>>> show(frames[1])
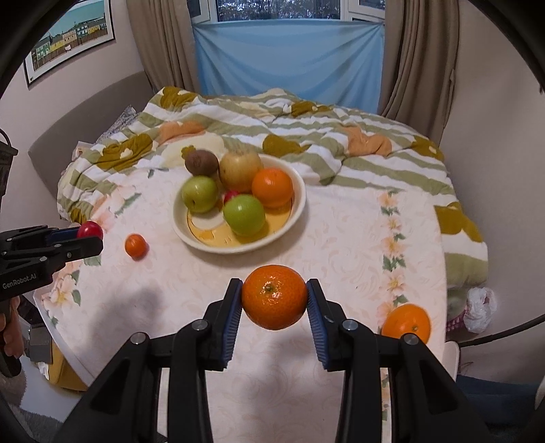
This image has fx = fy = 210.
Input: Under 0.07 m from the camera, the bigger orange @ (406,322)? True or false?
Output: False.
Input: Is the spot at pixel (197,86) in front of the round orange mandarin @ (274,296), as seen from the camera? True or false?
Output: False.
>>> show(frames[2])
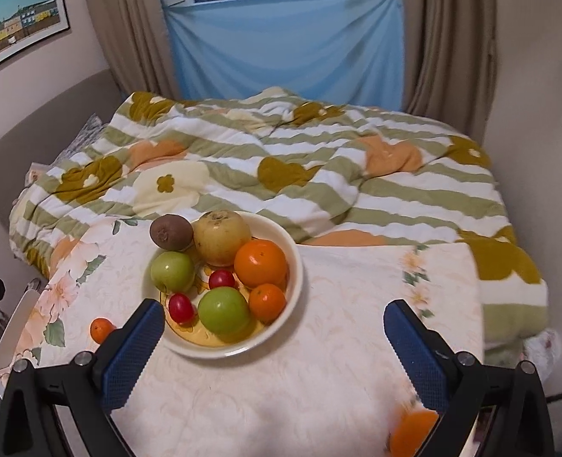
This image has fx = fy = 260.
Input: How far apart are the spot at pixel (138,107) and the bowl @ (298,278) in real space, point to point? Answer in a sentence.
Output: The estimated distance from the bowl @ (298,278) to the spot at pixel (138,107) is 1.133 m.
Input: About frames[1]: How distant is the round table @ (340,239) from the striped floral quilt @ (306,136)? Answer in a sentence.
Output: The direct distance between the striped floral quilt @ (306,136) and the round table @ (340,239) works out to 0.653 m.
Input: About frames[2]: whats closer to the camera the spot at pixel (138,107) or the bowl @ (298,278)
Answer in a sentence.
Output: Comparing how far the spot at pixel (138,107) and the bowl @ (298,278) are from the camera, the nearer is the bowl @ (298,278).
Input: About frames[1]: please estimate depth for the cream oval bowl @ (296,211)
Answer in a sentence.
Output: Relative to the camera, the cream oval bowl @ (296,211) sits at a depth of 0.264 m.
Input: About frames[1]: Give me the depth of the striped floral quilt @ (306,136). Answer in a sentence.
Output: The striped floral quilt @ (306,136) lies at roughly 0.788 m from the camera.
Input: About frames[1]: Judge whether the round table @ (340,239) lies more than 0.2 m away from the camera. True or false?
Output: True.
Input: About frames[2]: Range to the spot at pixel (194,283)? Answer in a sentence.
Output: The estimated depth of the spot at pixel (194,283) from the camera is 0.315 m.
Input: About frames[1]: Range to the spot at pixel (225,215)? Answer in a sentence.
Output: The spot at pixel (225,215) lies at roughly 0.251 m from the camera.
